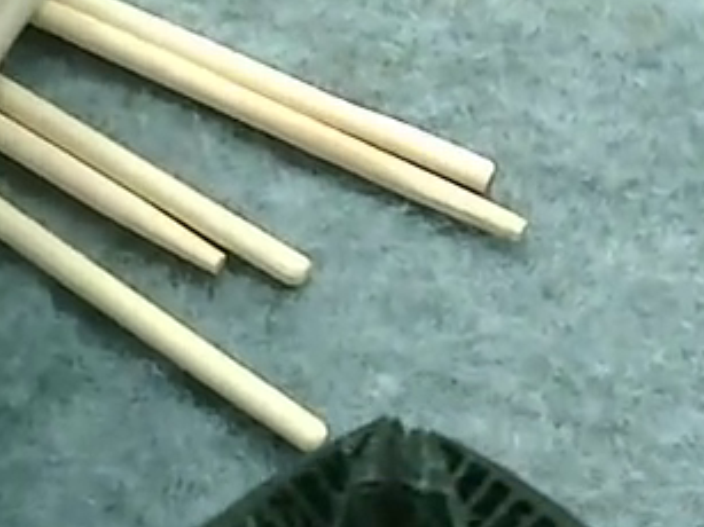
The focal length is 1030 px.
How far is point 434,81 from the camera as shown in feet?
0.619

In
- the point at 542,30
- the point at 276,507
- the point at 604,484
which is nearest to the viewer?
the point at 276,507

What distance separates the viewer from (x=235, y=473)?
16.9cm

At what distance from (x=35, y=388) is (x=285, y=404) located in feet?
0.133

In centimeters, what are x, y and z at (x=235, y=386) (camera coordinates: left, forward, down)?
(1.9, 16.9, 2.0)

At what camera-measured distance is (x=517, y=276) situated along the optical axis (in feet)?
0.582

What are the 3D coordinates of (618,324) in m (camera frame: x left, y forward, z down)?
(-0.046, 0.174, 0.011)

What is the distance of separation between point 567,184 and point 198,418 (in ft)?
0.246

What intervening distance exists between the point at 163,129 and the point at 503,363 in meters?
0.072

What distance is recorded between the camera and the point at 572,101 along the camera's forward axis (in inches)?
7.35

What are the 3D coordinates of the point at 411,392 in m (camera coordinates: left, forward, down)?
(-0.010, 0.172, 0.022)

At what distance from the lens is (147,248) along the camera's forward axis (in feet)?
0.592

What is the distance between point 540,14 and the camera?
0.192m

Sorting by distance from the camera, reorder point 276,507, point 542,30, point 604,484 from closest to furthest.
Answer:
point 276,507 → point 604,484 → point 542,30

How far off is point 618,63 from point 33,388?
0.383ft

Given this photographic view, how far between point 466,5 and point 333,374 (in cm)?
7.4

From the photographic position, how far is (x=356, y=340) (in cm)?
17.5

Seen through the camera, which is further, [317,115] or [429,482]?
[317,115]

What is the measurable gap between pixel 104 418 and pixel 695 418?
0.319 feet

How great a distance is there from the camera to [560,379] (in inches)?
6.77

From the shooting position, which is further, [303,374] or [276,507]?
[303,374]

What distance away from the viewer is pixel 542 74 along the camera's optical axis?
189mm
